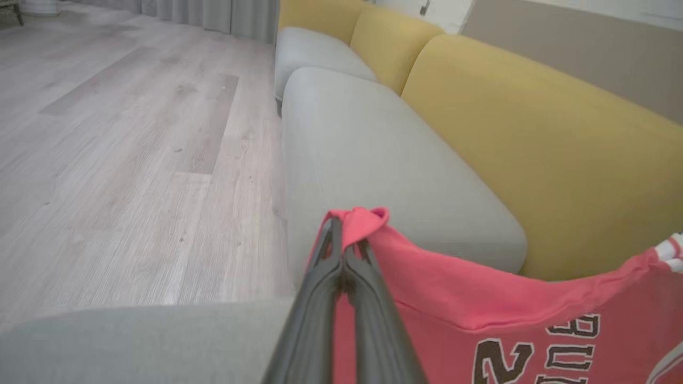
Input: Is the point at (360, 29) in front of the point at (435, 184), as seen from the camera?
Output: no
Input: Compute the norm of the vector from the point at (126, 54) to the point at (360, 29). A rough figure will do.
Output: 1.7 metres
Input: From where the camera sits, does the point at (61, 218) lie nearer than the point at (126, 54)?
Output: yes
Input: Work out how far the point at (70, 47) is from the camera's viewpoint. A rough figure will do.
Output: 1.6 metres
Input: Looking at this photo, what's the depth of the point at (541, 203)? A rough figure will do.
Output: 0.7 metres
Input: I'd like the distance from the camera to the point at (64, 39). A rough figure will do.
Output: 1.7 metres
Input: how far is the point at (435, 184) from the point at (541, 203) in real life
A rough figure will do.
Output: 0.3 metres
Input: Estimate the true distance between the point at (61, 218) and the point at (70, 47). A rough figure will do.
Output: 1.7 metres
